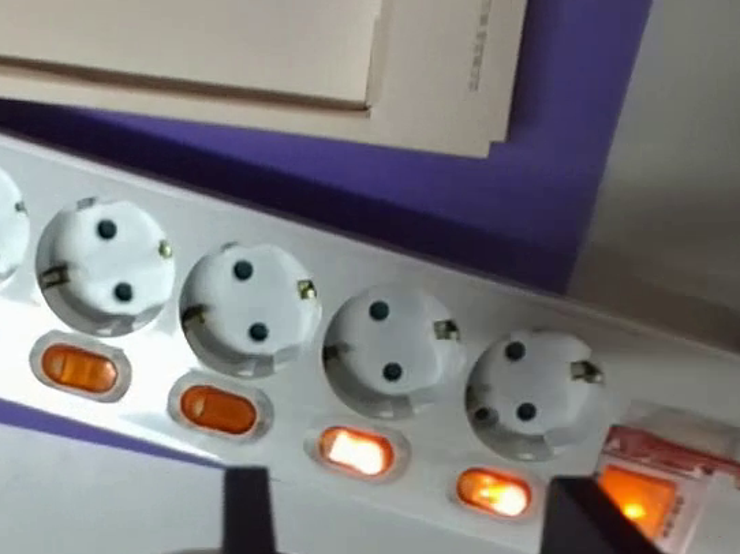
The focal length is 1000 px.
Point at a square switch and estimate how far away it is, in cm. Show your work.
Pixel: (643, 493)
Edges: (598, 480), (675, 516)
Apparent size = sqrt((675 - 598)^2 + (516 - 480)^2) = 85 px
Physical size: about 2.5 cm
Depth = focal length * physical size / apparent size = 1000 * 2.5 / 85 = 29.4 cm
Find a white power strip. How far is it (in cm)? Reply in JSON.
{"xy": [291, 395], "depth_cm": 28.7}
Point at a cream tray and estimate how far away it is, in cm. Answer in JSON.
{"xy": [440, 63], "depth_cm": 27.3}
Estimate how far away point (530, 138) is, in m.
0.303
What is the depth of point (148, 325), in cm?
28.4
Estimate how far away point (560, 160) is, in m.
0.304
